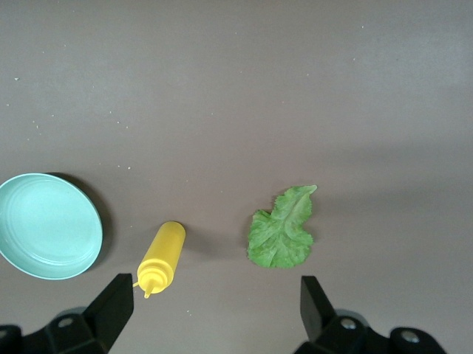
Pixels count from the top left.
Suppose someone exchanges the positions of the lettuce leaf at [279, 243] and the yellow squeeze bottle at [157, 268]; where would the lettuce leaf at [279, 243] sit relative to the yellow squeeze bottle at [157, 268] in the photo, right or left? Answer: left
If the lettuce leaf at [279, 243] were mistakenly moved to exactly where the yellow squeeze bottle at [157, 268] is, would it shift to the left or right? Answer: left
